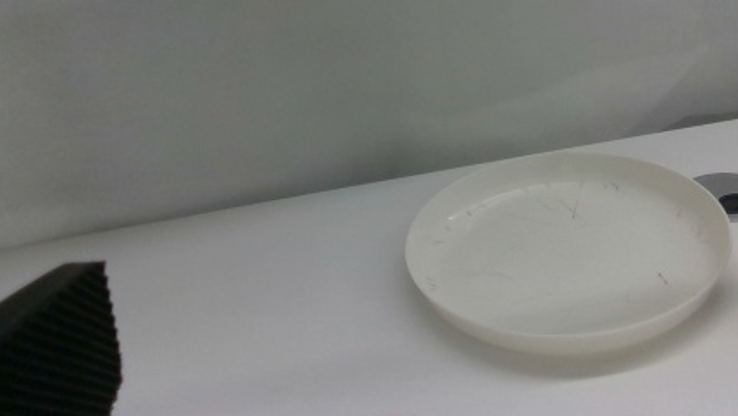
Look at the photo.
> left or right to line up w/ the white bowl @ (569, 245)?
right
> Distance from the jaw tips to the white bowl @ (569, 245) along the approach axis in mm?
304 mm
